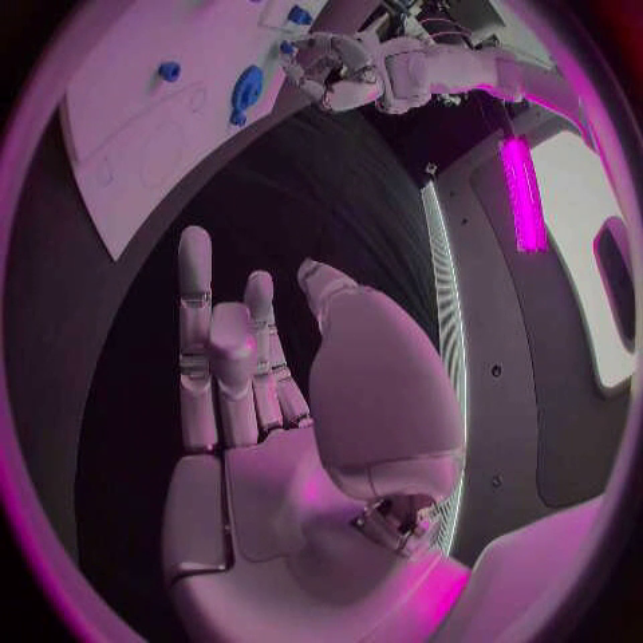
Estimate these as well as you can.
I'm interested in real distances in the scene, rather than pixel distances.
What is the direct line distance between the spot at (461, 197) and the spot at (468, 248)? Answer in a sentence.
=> The Euclidean distance from the spot at (461, 197) to the spot at (468, 248) measures 0.77 metres.
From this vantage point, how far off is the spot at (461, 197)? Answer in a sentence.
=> The distance between the camera and the spot at (461, 197) comes out to 1.85 metres.
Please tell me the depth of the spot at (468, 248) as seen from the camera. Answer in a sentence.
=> The spot at (468, 248) lies at roughly 1.66 metres from the camera.
